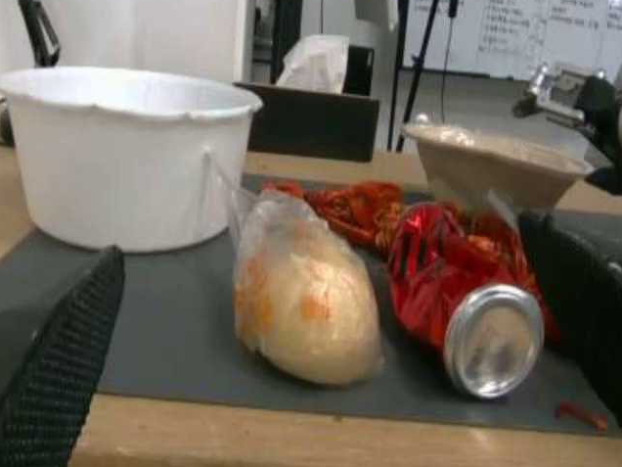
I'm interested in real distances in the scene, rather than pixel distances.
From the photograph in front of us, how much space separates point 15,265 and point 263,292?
0.199 meters

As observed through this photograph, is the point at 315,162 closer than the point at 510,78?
Yes

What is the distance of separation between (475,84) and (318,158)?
231.6cm

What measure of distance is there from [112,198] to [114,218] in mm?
13

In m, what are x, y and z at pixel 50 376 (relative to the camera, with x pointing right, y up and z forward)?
(-0.044, -0.018, 0.079)

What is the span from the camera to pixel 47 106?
1.028 ft

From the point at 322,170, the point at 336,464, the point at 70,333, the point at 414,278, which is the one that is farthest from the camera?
the point at 322,170

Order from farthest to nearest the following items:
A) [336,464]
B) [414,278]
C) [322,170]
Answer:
[322,170]
[414,278]
[336,464]

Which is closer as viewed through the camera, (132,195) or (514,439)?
(514,439)

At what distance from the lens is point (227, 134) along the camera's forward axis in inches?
14.72

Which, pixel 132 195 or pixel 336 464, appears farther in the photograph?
pixel 132 195

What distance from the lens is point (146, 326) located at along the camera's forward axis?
284 millimetres

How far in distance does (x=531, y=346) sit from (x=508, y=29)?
2.629 m

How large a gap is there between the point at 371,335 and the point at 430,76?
265.4 cm

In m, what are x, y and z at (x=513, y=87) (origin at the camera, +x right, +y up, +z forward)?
(1.157, 0.628, 2.771)

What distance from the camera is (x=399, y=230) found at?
0.350 metres

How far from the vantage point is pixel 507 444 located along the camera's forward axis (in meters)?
0.241

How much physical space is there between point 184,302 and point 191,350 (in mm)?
48

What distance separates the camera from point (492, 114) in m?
2.832

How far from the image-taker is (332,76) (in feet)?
2.457

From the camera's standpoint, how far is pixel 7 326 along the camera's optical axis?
79mm

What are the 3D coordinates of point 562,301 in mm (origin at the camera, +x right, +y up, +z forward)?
(53, -11, 105)

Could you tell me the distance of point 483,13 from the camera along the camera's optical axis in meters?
2.529
